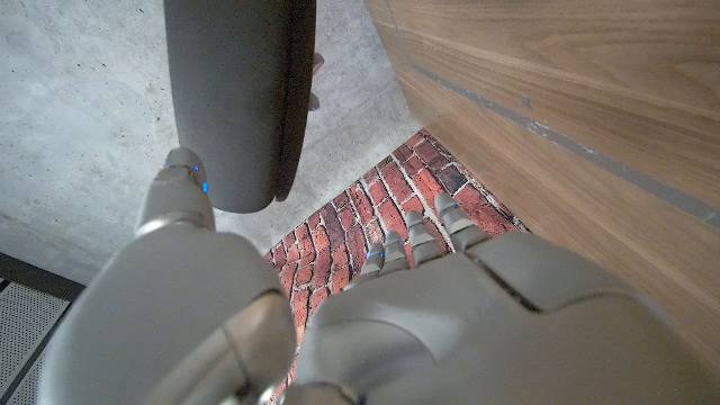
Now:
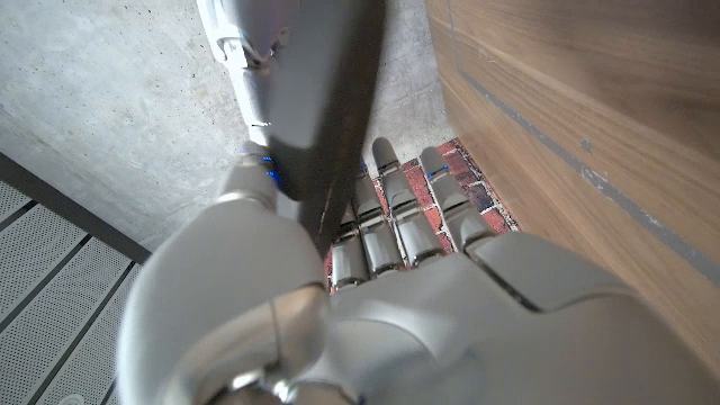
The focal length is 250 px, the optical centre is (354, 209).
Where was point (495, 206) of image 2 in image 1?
[469, 181]
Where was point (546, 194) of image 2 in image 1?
[506, 156]
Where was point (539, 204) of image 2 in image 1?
[503, 167]
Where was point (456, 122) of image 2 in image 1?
[419, 113]
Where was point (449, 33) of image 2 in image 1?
[395, 32]
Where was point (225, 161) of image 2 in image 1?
hidden
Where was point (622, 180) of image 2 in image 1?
[558, 123]
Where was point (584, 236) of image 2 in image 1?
[544, 184]
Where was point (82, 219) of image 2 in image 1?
[62, 289]
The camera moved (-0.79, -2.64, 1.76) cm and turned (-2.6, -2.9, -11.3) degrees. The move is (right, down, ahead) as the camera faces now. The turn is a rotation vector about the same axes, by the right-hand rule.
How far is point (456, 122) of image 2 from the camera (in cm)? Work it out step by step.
Same point in image 1: (419, 113)
Lens distortion: small, but non-square pixels can throw off triangulation
Depth by eye: about 79.9 cm
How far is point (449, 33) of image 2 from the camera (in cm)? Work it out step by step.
Same point in image 1: (395, 32)
Lens distortion: small, but non-square pixels can throw off triangulation
Depth by eye: about 58.2 cm
